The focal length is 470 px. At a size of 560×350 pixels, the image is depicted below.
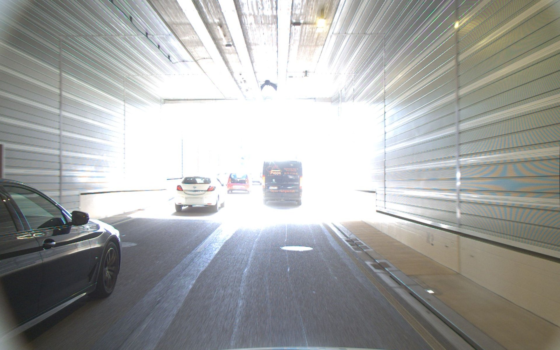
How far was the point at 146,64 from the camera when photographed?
51.2 feet

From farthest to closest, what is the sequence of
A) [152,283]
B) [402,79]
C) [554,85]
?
[402,79]
[152,283]
[554,85]

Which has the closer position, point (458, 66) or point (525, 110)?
point (525, 110)

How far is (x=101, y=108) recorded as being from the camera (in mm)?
14995

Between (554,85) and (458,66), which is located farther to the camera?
(458,66)

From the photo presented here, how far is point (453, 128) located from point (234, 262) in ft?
13.9

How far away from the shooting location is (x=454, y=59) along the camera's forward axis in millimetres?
7555

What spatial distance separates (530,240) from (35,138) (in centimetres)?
1039

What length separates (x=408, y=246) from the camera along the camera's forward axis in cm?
1020

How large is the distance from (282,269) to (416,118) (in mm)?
4195

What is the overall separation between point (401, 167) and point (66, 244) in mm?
7852

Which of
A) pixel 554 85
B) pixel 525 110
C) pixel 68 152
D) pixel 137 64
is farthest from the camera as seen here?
pixel 137 64

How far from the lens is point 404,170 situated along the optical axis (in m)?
10.5

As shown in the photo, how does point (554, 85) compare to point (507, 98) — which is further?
point (507, 98)

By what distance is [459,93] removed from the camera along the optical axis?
733cm

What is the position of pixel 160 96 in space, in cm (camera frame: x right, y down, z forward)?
(-581, -338, 2211)

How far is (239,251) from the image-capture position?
9.28 metres

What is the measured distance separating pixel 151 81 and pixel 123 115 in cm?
216

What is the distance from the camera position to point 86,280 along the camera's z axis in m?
5.26

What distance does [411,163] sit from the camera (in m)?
9.99

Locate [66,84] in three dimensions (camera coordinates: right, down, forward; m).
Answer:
(-5.82, -2.22, 12.57)

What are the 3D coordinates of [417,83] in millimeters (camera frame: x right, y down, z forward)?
(2683, -1713, 9521)

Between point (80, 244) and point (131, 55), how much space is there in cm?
1061
